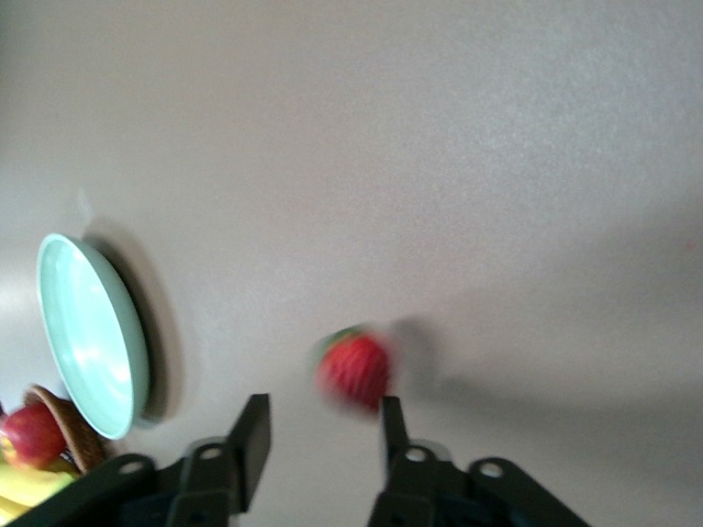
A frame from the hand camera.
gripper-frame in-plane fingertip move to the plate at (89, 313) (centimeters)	left by 28, down by 3
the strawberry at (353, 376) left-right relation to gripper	right
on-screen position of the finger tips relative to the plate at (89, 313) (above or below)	below
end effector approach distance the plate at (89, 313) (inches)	12
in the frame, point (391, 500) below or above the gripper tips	below
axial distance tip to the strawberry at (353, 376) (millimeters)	11
